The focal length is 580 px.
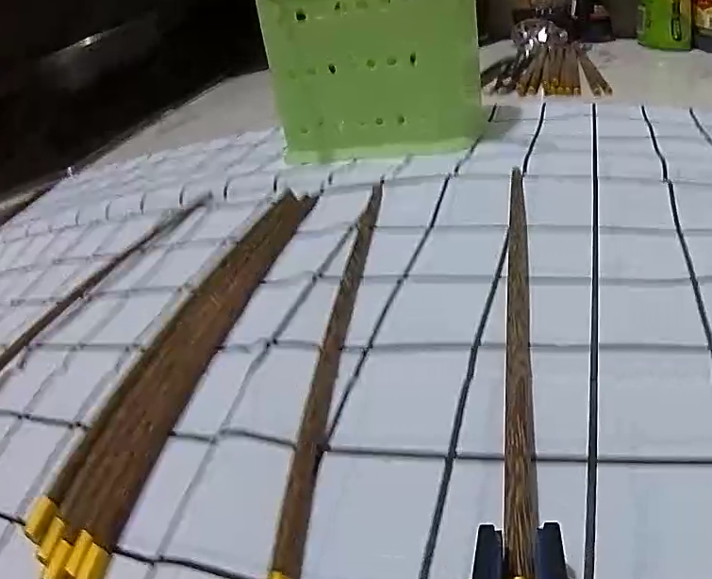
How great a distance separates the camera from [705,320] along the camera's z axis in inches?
7.09

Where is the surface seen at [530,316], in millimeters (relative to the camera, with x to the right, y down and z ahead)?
(63, 9, 204)

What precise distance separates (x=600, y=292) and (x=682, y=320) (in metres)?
0.035

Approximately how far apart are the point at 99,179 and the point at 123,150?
129mm

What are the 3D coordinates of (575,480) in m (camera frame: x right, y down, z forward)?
(0.057, 0.050, 0.139)

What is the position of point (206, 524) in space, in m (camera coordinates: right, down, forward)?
(-0.047, 0.066, 0.159)

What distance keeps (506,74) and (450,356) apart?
45.0cm

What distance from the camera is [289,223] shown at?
0.324 meters

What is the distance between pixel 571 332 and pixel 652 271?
0.055 m

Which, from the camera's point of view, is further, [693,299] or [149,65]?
[149,65]

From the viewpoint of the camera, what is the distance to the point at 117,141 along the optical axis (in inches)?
29.37

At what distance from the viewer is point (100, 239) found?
400 millimetres

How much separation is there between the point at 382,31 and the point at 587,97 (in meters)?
0.213

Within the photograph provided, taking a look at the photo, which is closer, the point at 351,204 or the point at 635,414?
the point at 635,414

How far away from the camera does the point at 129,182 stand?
1.699 feet

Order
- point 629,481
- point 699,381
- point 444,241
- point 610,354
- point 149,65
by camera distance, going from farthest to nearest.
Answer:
1. point 149,65
2. point 444,241
3. point 610,354
4. point 699,381
5. point 629,481

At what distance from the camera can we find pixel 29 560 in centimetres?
16.4

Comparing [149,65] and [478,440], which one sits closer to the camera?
[478,440]

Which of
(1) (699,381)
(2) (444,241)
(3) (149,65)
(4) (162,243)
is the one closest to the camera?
(1) (699,381)

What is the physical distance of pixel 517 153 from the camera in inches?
13.72

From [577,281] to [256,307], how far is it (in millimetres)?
136

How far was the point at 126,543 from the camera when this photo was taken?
160mm

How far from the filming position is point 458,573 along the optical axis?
0.412 ft
